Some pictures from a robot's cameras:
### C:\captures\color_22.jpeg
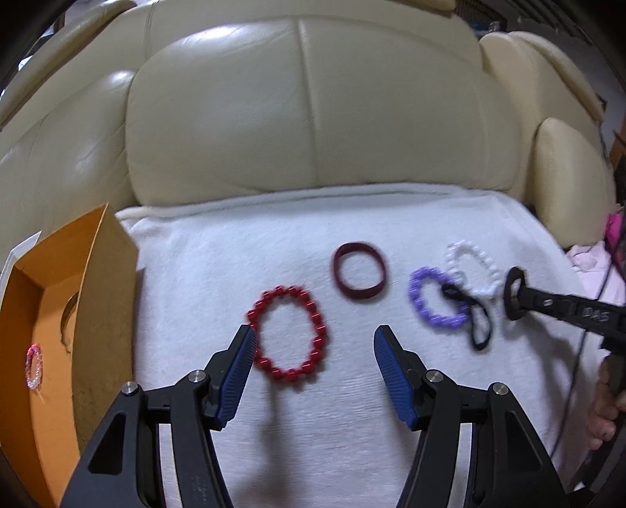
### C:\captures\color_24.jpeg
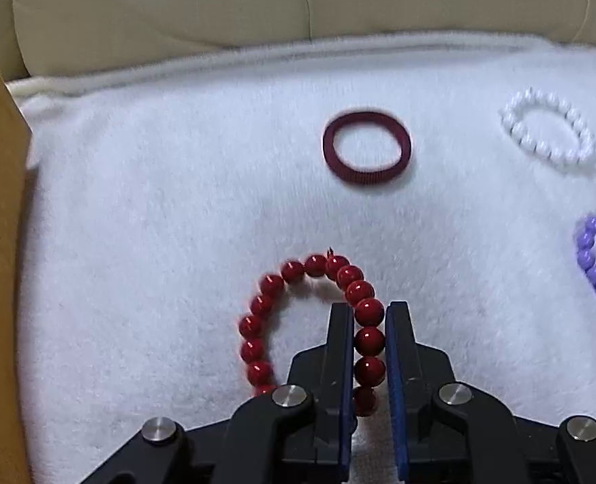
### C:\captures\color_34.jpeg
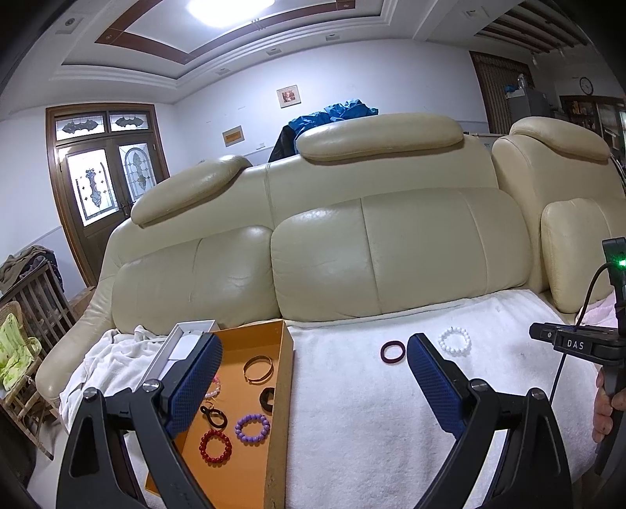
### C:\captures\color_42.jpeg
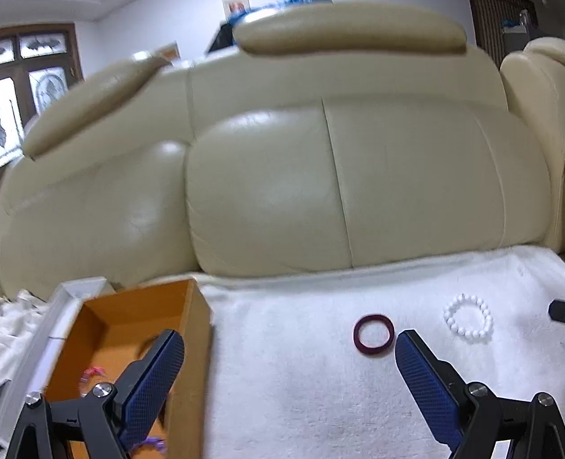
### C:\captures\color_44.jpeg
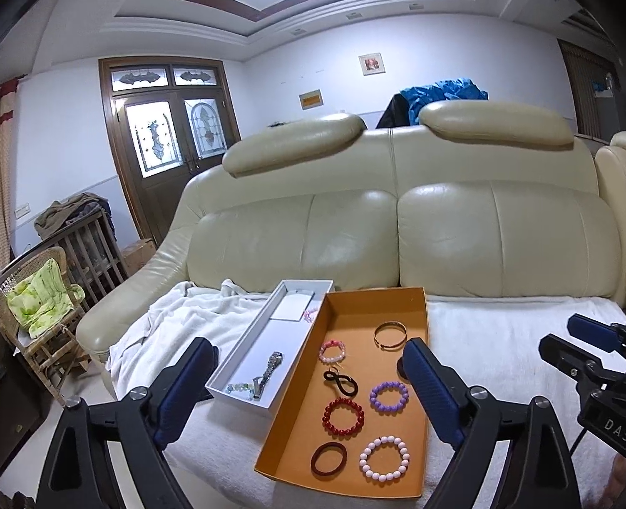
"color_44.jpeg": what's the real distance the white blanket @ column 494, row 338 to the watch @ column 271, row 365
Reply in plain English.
~41.7 centimetres
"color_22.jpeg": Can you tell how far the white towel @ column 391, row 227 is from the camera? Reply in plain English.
22.6 centimetres from the camera.
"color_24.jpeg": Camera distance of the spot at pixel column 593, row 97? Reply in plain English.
Approximately 24.3 centimetres.
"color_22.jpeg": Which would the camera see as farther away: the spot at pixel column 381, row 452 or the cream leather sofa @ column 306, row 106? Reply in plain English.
The cream leather sofa @ column 306, row 106 is further away.
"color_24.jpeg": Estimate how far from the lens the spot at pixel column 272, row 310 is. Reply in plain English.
Its depth is about 15.8 centimetres.
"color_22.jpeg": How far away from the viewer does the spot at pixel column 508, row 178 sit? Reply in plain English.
Roughly 32.9 centimetres.
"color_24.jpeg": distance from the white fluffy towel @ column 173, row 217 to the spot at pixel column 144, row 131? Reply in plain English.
7.2 centimetres
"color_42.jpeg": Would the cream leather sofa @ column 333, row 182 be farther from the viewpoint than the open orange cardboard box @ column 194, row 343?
Yes.
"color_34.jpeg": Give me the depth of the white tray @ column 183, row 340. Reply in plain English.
It's roughly 55.5 centimetres from the lens.
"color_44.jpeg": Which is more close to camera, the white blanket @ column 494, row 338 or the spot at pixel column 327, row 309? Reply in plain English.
the white blanket @ column 494, row 338
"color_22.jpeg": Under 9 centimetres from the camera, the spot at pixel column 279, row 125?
No.
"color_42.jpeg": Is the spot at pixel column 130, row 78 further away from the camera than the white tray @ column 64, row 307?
Yes.
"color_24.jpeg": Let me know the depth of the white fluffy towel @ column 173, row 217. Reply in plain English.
Around 18.7 centimetres.
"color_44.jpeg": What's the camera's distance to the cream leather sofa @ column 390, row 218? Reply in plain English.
I'd estimate 62.2 centimetres.
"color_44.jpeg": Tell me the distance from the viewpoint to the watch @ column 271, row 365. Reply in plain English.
Its depth is about 43.4 centimetres.
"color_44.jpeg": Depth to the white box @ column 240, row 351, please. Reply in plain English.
Around 46.8 centimetres.
